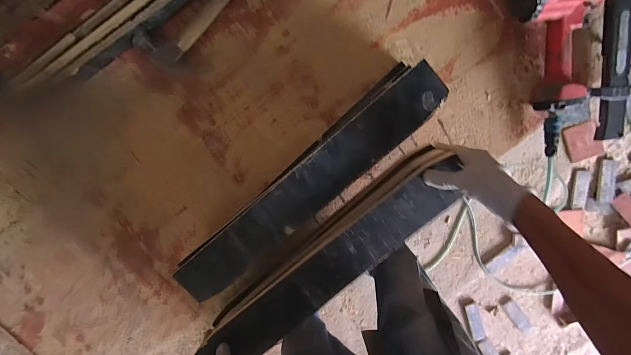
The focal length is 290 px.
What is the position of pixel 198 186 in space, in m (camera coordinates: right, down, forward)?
(-0.240, 0.018, 0.597)

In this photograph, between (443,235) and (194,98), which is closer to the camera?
(194,98)

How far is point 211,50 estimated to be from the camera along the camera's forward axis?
0.552 meters

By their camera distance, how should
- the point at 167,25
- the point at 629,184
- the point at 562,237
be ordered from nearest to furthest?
the point at 562,237
the point at 167,25
the point at 629,184

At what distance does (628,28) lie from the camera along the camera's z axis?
20.67 inches

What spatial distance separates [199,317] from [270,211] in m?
0.343

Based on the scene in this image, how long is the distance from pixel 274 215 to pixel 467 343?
417mm

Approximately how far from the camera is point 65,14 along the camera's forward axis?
50.6cm

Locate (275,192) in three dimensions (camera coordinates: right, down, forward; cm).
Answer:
(-7.0, 2.6, 50.4)

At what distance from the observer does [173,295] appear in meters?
0.638

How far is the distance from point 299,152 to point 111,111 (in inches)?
14.89

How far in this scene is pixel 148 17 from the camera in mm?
506

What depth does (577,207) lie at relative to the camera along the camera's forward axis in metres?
1.347

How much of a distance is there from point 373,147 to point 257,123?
23.8 cm

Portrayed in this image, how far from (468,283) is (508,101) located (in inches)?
42.34

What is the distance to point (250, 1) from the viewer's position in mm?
545

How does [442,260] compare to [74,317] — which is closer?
[74,317]

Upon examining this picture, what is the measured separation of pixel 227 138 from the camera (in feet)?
1.910

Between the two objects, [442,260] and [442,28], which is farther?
[442,260]

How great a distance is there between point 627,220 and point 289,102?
1.737 m

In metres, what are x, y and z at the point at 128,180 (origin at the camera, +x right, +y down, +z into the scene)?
(-0.382, 0.007, 0.593)

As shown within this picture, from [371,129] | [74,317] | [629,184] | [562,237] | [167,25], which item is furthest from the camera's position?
[629,184]

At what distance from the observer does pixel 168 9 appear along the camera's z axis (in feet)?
1.686
